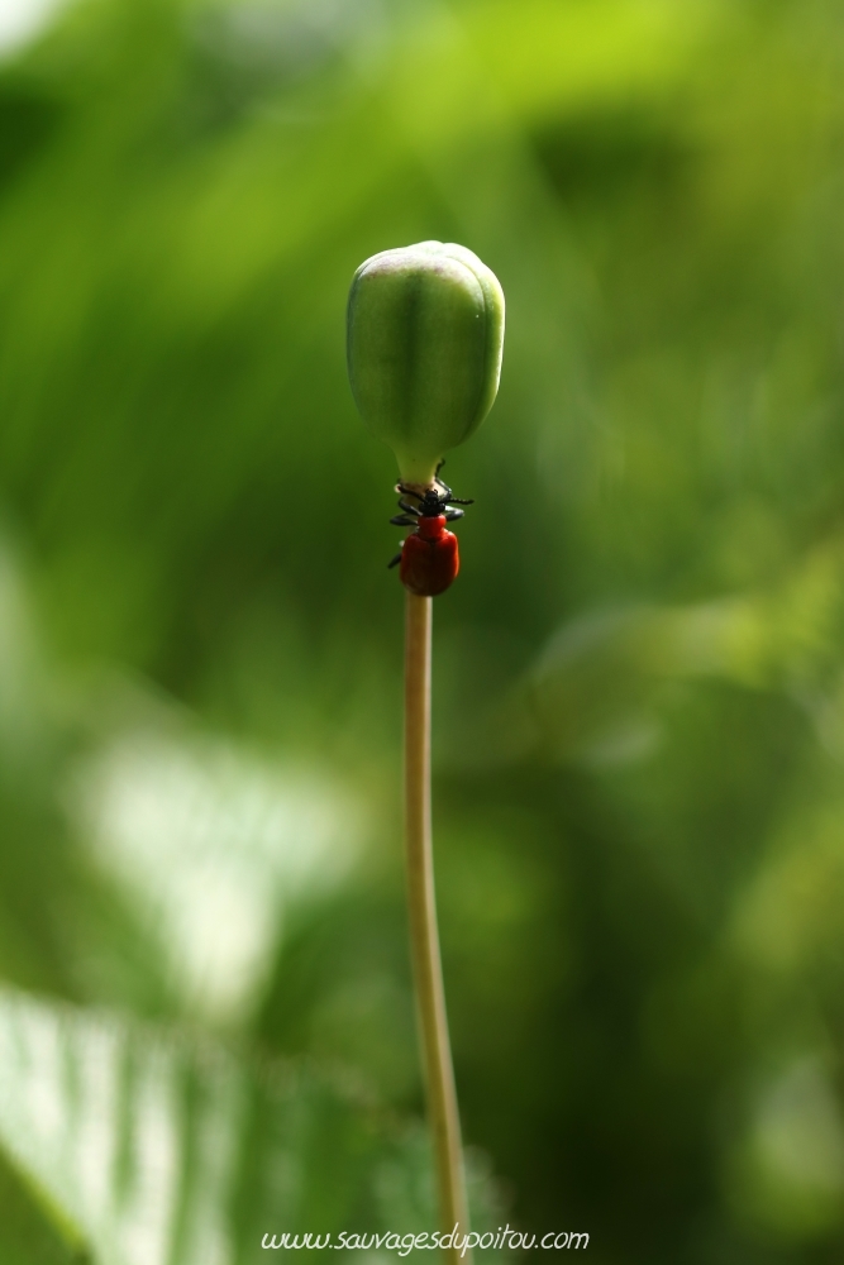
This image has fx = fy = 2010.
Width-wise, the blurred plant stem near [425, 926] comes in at 2 mm.
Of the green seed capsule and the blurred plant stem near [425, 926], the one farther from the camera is the blurred plant stem.
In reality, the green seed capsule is 10 mm wide.
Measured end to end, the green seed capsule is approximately 16 mm.
